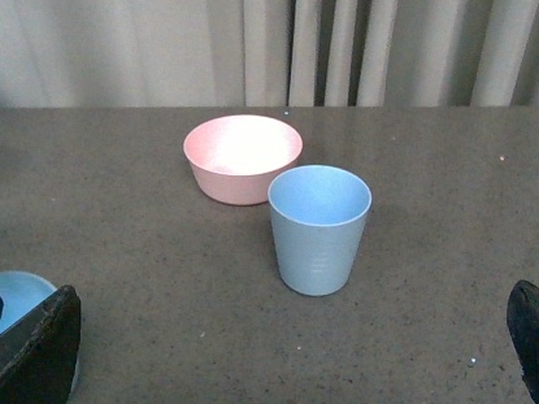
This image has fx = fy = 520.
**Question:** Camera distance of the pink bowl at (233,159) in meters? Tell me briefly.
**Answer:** The camera is 0.576 meters from the pink bowl at (233,159).

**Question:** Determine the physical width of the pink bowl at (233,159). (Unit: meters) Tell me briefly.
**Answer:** About 0.110 meters, judging by the image.

